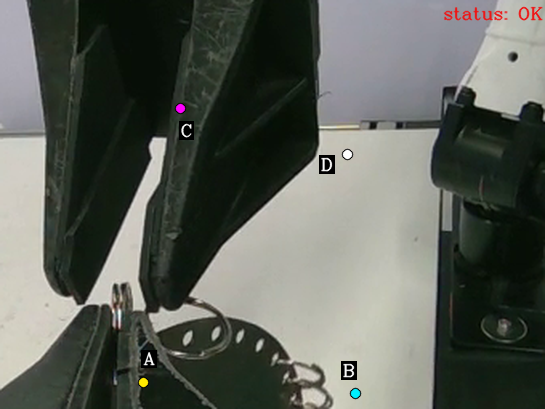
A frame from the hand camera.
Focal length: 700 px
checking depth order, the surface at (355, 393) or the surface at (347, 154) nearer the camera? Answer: surface at (355, 393)
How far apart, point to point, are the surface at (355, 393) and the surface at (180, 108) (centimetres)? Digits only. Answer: 38.7
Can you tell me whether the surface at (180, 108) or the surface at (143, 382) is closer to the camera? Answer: surface at (143, 382)
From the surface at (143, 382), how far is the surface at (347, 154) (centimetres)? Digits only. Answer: 69.9
